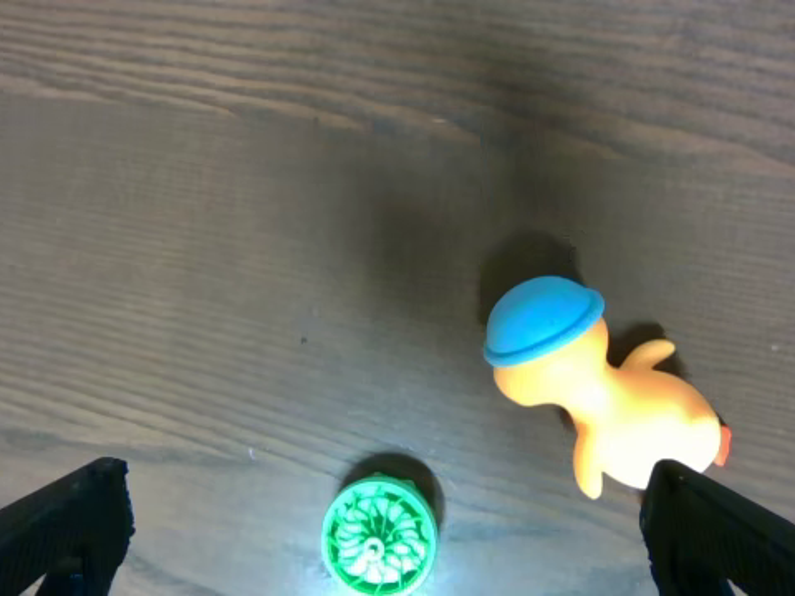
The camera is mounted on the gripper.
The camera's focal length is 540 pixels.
If I'm looking into the lens and want the blue cap at (544, 318) moved next to the green ridged disc, do I move it to my left or right?
Answer: Right.
Which is horizontally closer to the left edge of the image, the green ridged disc or the blue cap at (544, 318)?
Answer: The green ridged disc.
